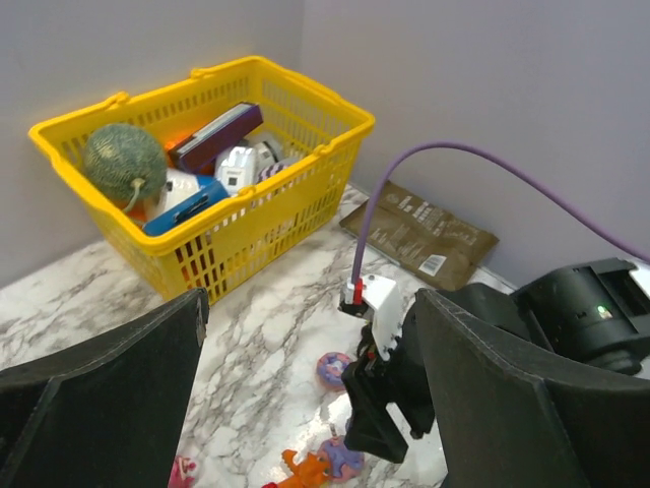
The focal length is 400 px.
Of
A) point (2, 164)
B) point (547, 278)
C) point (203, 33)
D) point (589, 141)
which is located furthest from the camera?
point (203, 33)

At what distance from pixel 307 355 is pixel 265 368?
0.070 metres

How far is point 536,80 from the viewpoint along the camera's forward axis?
63.3 cm

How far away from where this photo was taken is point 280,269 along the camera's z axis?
2.474 ft

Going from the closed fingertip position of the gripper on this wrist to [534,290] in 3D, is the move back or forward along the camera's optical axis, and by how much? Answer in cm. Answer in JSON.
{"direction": "forward", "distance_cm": 16.3}

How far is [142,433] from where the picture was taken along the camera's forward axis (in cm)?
10.0

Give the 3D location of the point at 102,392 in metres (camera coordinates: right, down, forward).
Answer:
(-0.047, 0.030, 0.082)

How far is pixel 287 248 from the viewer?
0.772 m

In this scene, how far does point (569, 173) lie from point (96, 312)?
827 millimetres

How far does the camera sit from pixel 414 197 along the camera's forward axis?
872mm

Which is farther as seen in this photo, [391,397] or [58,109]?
[58,109]

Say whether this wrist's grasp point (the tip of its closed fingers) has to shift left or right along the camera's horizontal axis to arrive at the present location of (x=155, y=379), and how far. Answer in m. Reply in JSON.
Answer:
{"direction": "left", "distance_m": 0.040}

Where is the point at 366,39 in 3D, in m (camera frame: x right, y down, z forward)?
(0.076, -0.416, 0.785)

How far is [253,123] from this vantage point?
0.770m

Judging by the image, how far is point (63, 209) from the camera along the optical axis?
0.675 metres

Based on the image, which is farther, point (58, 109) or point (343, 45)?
point (343, 45)

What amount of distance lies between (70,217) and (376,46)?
651mm

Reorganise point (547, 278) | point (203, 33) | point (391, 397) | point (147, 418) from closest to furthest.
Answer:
point (147, 418), point (547, 278), point (391, 397), point (203, 33)

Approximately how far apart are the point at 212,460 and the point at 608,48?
31.06 inches

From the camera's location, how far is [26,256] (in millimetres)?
669

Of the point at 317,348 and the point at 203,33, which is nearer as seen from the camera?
the point at 317,348

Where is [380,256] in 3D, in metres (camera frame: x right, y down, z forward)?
(0.106, 0.016, 0.804)

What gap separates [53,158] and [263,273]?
36.9cm

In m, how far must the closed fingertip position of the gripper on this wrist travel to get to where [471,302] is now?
0.158

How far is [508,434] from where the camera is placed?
0.074 meters

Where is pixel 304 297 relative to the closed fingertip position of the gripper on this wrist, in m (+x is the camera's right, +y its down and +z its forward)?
(-0.036, 0.069, 0.570)
